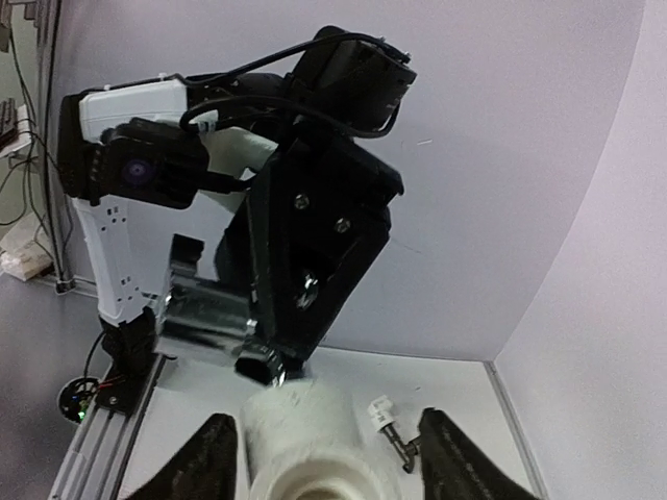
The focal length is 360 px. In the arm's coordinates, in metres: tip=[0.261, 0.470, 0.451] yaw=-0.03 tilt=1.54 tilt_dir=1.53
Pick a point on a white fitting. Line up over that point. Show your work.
White fitting: pixel (306, 455)
Spot straight below the gripper: (333, 430)
Error right in the image ≈ -0.008 m
Error up in the image ≈ -0.012 m
Image right, in the arm's axes = (cos(yaw), sin(yaw)) = (cos(-0.03), sin(-0.03)) = (1.000, -0.030)
Image up, in the arm's axes = (-sin(yaw), cos(yaw)) = (0.030, 1.000)
Move = error right × image right + error up × image up = -0.008 × (1.000, -0.030) + (-0.012) × (0.030, 1.000) = (-0.008, -0.012) m
Target = tip + move = (0.261, 0.470) + (-0.008, -0.012) = (0.253, 0.458) m
Distance to move = √((-0.008)² + (-0.012)²) = 0.014 m
Lined up before the move (within 0.02 m)? 0.014 < 0.02, so yes
